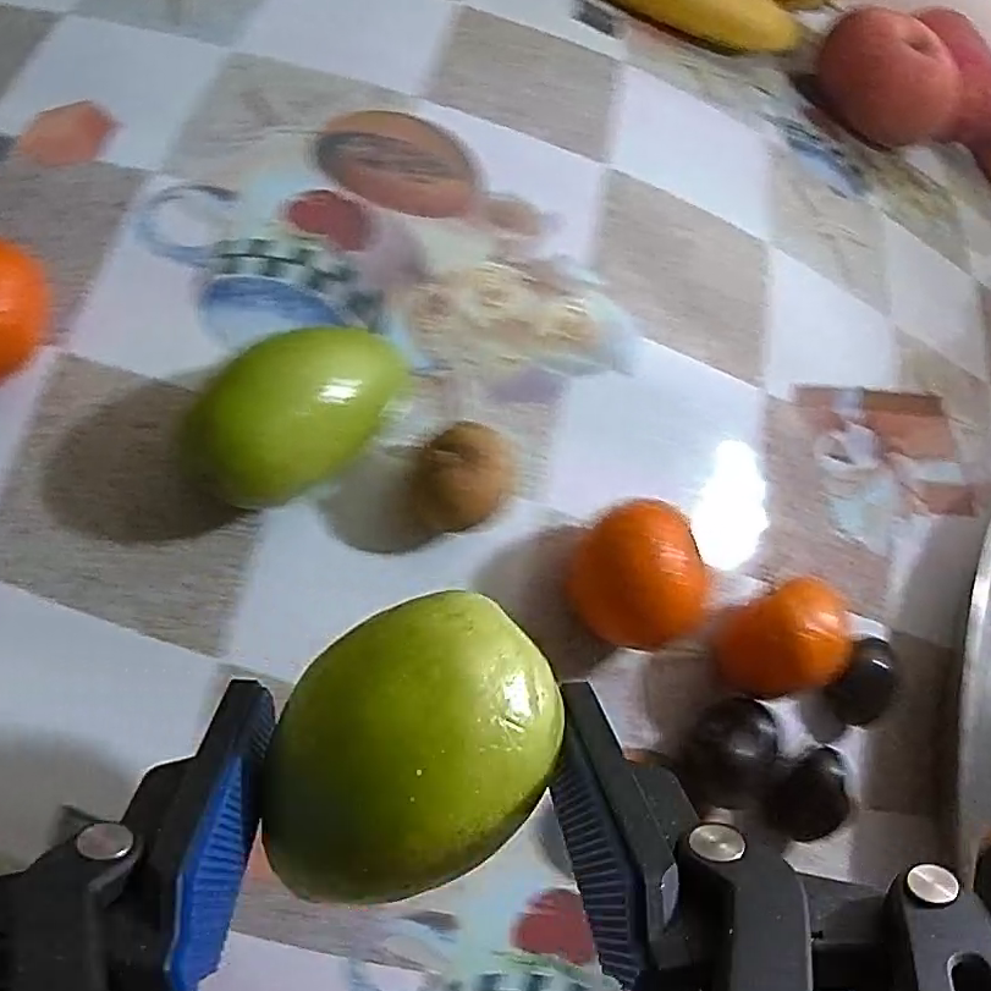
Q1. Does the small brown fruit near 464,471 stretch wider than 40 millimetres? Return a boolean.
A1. false

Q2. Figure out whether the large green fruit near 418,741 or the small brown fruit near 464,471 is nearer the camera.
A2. The large green fruit.

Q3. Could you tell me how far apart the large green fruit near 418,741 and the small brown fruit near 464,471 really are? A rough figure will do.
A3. My estimate is 9 centimetres.

